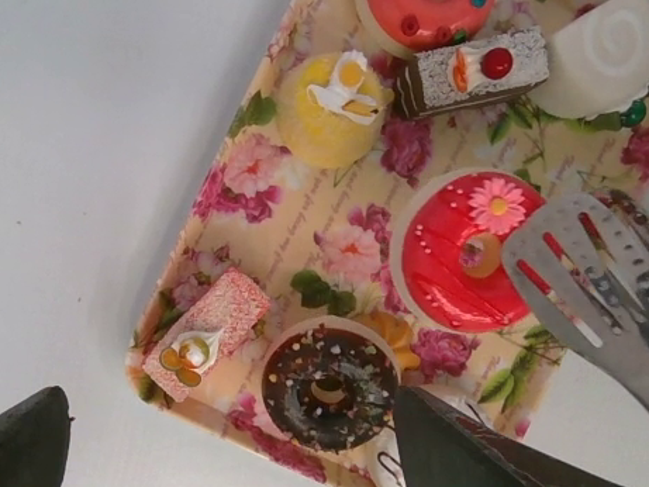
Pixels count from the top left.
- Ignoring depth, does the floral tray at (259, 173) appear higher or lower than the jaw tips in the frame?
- higher
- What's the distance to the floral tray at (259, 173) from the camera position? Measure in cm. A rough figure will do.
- 31 centimetres
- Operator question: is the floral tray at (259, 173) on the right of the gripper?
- yes
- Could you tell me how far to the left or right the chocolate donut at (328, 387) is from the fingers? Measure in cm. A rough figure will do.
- 4 centimetres right
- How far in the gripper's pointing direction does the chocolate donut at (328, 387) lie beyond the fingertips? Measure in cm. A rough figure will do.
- 8 centimetres
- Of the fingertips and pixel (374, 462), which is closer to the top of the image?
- the fingertips
